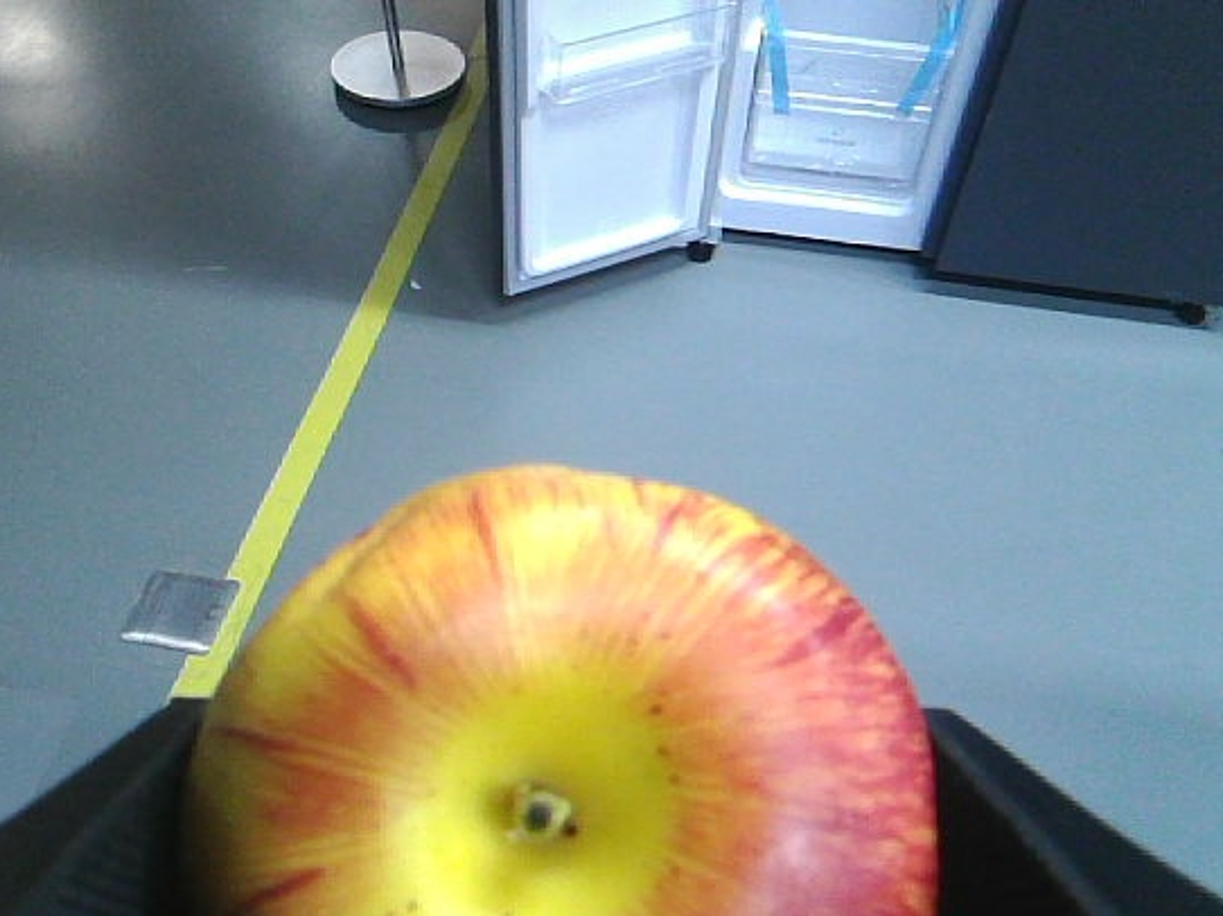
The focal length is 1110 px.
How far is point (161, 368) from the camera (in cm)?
176.1
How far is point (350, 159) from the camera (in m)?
2.144
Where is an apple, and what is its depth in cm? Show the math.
Location: (558, 784)
Opposite edges: (188, 773), (930, 773)
Size in pixels = 930 - 188 = 742 px
Real size ≈ 6.9 cm
Depth = focal length * real size / size in pixels = 1110 * 6.9 / 742 = 10.3 cm
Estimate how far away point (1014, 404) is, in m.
1.724
